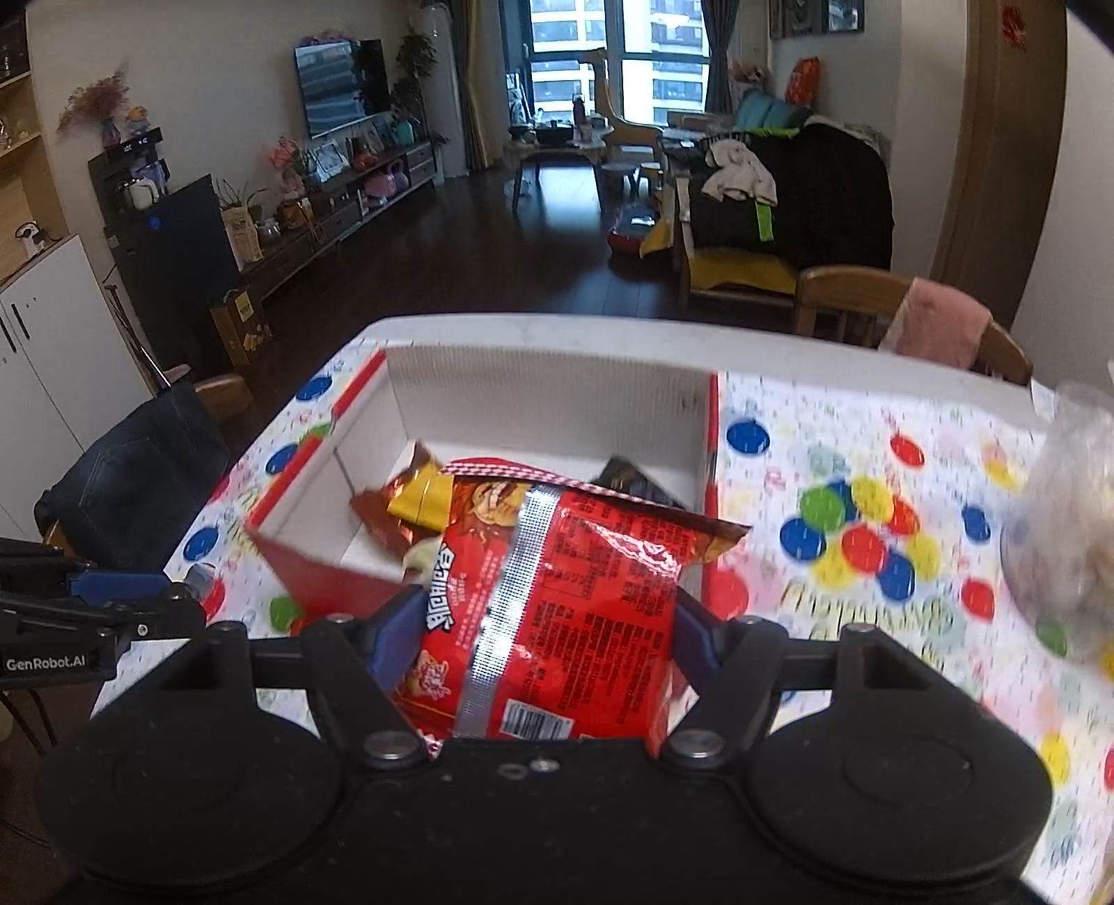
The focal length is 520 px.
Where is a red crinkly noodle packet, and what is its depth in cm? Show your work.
Location: (555, 585)
Edges: (430, 588), (670, 652)
Span in the image = √((670 − 430)² + (652 − 588)²) = 248 px
Real span ≈ 6.5 cm
Depth = focal length × real span ÷ span in the image = 520 × 6.5 ÷ 248 = 13.6 cm
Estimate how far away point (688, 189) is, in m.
1.64
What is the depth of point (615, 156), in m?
3.73
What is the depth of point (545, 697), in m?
0.12
